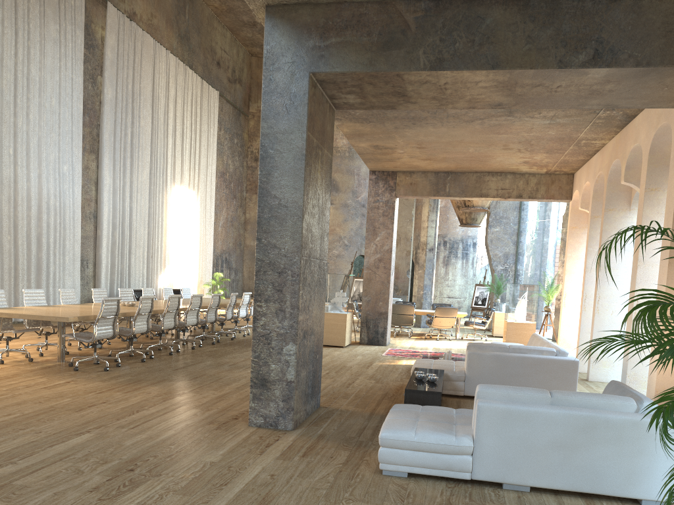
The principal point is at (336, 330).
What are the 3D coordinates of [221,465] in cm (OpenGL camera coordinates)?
(-87, -102, -435)

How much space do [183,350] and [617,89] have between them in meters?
7.90

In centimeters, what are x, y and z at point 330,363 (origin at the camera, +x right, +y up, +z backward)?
(-12, -57, -982)

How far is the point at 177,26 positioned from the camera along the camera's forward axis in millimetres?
19975

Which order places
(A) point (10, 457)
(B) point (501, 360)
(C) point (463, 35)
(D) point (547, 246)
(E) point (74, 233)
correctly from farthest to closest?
(D) point (547, 246), (E) point (74, 233), (B) point (501, 360), (C) point (463, 35), (A) point (10, 457)

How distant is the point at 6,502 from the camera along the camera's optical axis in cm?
349

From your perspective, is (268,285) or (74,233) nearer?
(268,285)

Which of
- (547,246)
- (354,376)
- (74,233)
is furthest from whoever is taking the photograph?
(547,246)

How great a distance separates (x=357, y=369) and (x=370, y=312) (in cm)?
374

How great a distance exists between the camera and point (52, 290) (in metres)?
14.5

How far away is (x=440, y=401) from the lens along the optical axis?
229 inches

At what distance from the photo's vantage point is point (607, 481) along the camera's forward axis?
4.01 m

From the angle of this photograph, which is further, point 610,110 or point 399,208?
point 399,208

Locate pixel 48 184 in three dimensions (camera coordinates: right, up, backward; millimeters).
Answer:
(-7008, 3553, -14045)

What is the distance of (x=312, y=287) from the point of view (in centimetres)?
579

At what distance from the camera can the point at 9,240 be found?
12.9m

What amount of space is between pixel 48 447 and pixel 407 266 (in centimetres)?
1606

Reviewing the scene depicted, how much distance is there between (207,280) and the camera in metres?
23.5

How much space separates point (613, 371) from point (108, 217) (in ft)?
44.9

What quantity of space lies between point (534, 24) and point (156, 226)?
16.3m

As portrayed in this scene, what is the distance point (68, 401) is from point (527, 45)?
558cm

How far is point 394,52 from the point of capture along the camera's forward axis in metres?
4.99
